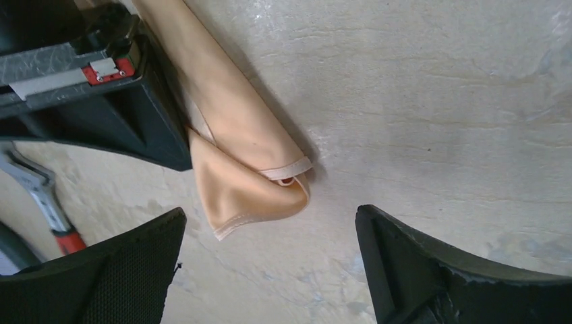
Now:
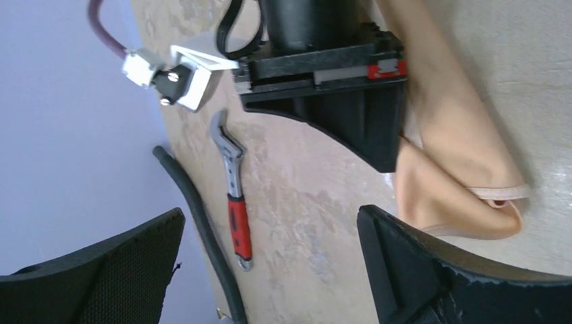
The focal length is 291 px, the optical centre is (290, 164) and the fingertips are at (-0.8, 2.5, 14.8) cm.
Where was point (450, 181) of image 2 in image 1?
[242, 168]
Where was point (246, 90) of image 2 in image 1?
out of view
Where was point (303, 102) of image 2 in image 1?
[32, 119]
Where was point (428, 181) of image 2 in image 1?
[223, 172]
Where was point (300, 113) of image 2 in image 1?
[37, 132]
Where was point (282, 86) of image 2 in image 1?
out of view
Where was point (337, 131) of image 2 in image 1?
[107, 142]
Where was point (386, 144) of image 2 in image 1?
[172, 142]
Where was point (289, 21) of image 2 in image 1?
out of view
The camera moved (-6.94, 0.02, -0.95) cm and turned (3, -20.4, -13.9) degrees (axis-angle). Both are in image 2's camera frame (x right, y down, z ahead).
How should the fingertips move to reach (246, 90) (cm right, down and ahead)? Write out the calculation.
Match in image 1: out of view, so can't triangulate
Depth by eye ~ 17.2 cm
Right of the camera = (x - centre x) * depth / focal length = (246 - 290) * 17.2 / 291 = -2.6 cm
Down from the camera = (y - centre y) * depth / focal length = (90 - 164) * 17.2 / 291 = -4.4 cm
From the fingertips = (right, down, depth) - fingertips = (-2.6, -4.4, 17.2) - (-0.8, 2.5, 14.8) = (-1.8, -6.9, 2.4) cm
Between the fingers? no
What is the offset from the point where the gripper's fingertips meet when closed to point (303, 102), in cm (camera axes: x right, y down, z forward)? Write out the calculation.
Match in image 1: (32, 119)
Lens distortion: small
Corrected for the turn = (32, 119) rotated by (-3, 20.4, 13.9) degrees = (190, 104)
Parallax in x = 190 - 303 = -113 px
Pixels from centre = 190 - 290 = -100 px
Depth = (focal length * move right - pixels from centre * move ahead) / parallax = (291 * (-6.94) - (-100) * (-0.95)) / (-113) = (-2019.54 - 95) / (-113) = -2114.54 / (-113) = 18.7 cm
Right of the camera = (x - centre x) * depth / focal length = (303 - 290) * 18.7 / 291 = 0.8 cm
Down from the camera = (y - centre y) * depth / focal length = (102 - 164) * 18.7 / 291 = -4.0 cm
From the fingertips = (right, down, depth) - fingertips = (0.8, -4.0, 18.7) - (-0.8, 2.5, 14.8) = (1.6, -6.5, 3.9) cm
Between the fingers? no
